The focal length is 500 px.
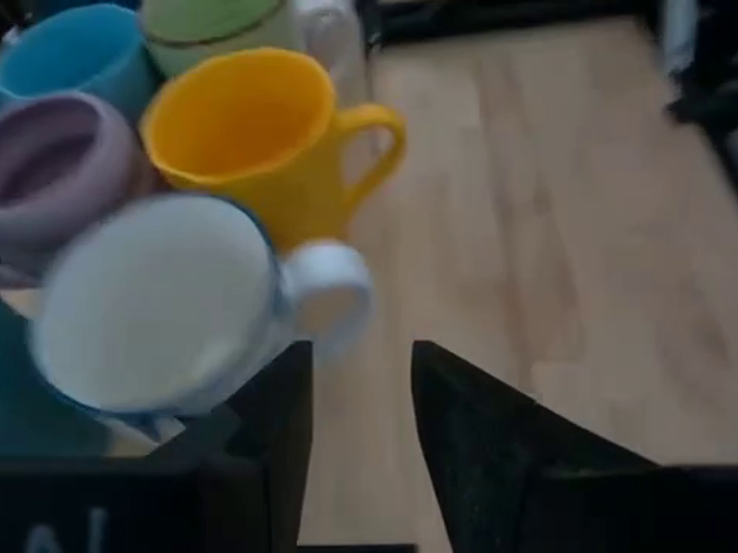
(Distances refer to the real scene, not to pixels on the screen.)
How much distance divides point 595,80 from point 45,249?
575 millimetres

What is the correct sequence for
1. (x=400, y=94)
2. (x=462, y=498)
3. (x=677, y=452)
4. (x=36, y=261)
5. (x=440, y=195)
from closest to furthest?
(x=462, y=498), (x=36, y=261), (x=677, y=452), (x=440, y=195), (x=400, y=94)

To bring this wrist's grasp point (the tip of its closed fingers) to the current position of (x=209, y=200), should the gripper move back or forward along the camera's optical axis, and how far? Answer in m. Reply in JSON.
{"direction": "forward", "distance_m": 0.070}

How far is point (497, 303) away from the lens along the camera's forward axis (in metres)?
0.430

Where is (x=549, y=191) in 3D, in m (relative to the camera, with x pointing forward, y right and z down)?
(0.492, 0.171, -0.081)

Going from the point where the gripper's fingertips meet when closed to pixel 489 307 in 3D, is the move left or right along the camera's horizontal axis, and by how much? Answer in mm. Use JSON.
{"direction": "right", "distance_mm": 100}

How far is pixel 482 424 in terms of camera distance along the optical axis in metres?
0.072

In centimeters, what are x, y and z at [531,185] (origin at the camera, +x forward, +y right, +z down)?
(49.9, 15.6, -8.9)

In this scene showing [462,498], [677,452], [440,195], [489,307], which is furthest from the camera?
[440,195]

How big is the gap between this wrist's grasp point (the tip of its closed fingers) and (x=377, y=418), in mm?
289

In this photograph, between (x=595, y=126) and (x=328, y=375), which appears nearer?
(x=328, y=375)

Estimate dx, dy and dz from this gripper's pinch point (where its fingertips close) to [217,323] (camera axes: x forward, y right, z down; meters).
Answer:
(0.042, -0.048, -0.006)

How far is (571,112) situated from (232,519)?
1.924ft

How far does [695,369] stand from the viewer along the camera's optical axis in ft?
1.276

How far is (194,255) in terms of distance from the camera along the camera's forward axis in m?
0.167

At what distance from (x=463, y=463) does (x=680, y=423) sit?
1.185ft

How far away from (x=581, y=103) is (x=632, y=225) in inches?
6.56

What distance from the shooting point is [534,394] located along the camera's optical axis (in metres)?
0.386

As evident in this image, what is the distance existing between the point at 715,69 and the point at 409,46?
404mm

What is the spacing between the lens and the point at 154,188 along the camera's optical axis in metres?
0.216

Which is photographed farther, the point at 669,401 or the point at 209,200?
the point at 669,401

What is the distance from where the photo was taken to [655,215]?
46.7 centimetres

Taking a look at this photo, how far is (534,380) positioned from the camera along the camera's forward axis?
0.392m

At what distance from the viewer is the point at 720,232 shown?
45.2 centimetres

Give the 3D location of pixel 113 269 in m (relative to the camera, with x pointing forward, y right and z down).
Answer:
(0.167, -0.090, -0.002)

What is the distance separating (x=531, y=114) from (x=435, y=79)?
121mm

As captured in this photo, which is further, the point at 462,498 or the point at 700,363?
the point at 700,363
